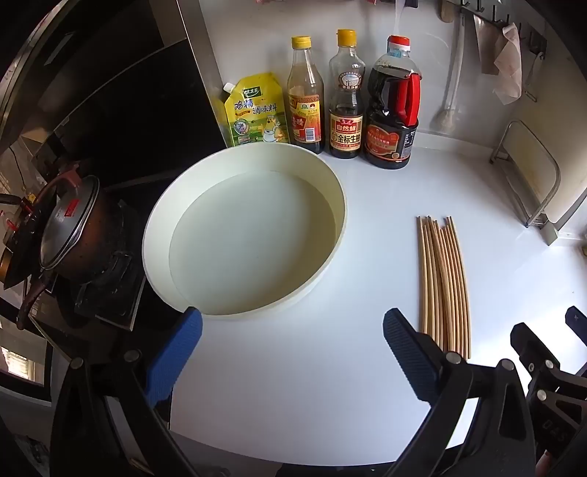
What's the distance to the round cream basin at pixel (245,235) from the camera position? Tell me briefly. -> The round cream basin at pixel (245,235) appears at a camera distance of 32.6 cm.
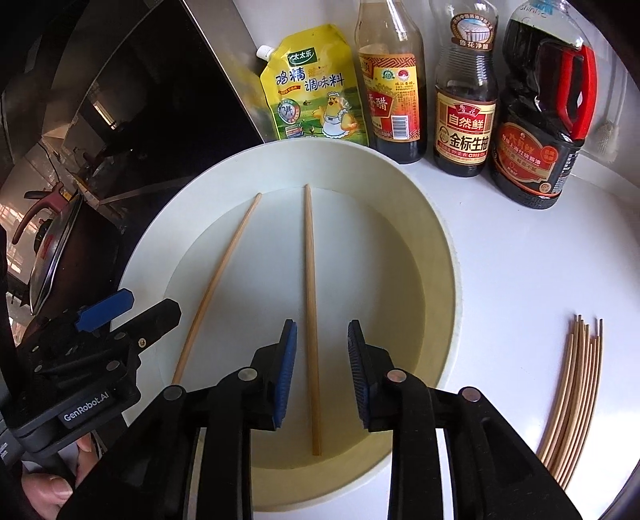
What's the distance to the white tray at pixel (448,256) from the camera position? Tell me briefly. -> The white tray at pixel (448,256) appears at a camera distance of 11.7 cm.
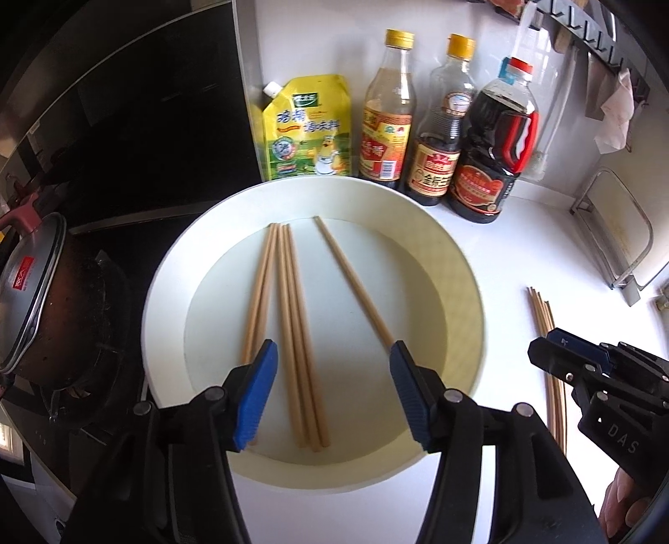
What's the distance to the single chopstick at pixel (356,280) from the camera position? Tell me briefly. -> The single chopstick at pixel (356,280) appears at a camera distance of 25.6 cm.
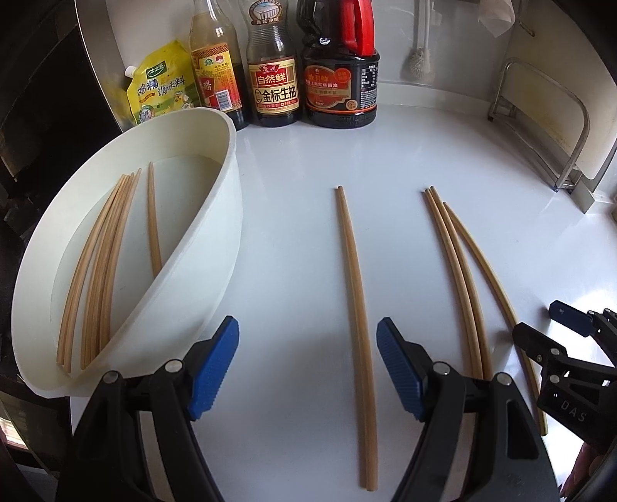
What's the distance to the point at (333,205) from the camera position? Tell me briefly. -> The point at (333,205) appears at a camera distance of 20.1 cm.
